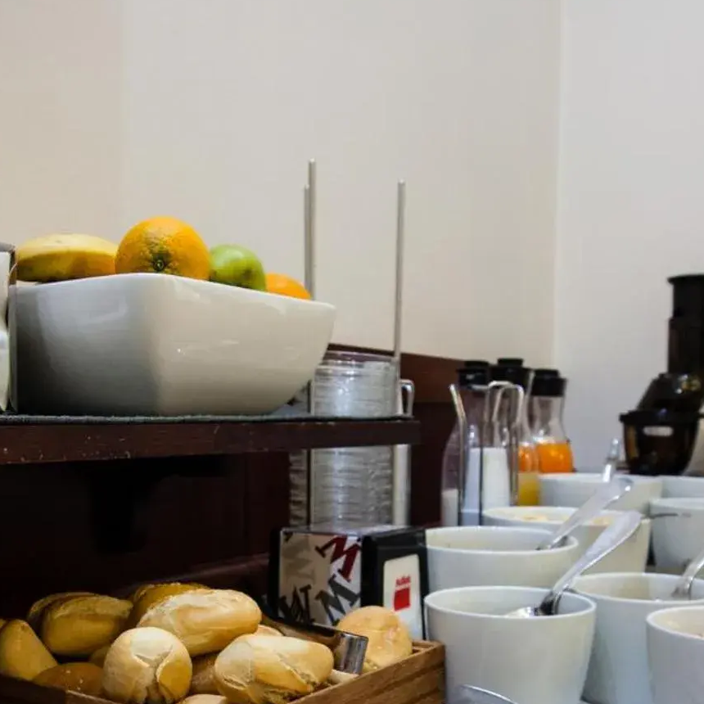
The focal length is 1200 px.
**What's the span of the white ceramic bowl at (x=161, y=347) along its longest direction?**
Around 20.6 cm, longest side.

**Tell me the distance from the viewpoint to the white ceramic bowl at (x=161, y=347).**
Roughly 77.4 cm from the viewpoint.

